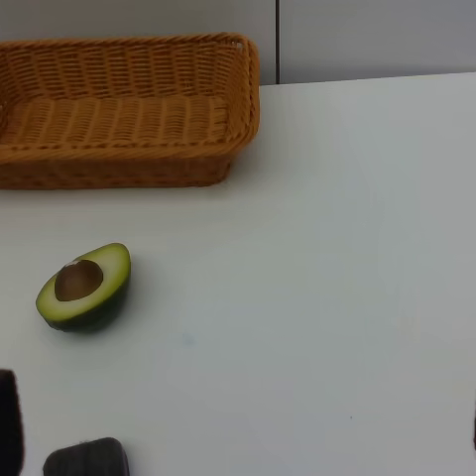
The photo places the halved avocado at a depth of 433 mm.
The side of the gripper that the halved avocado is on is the left.
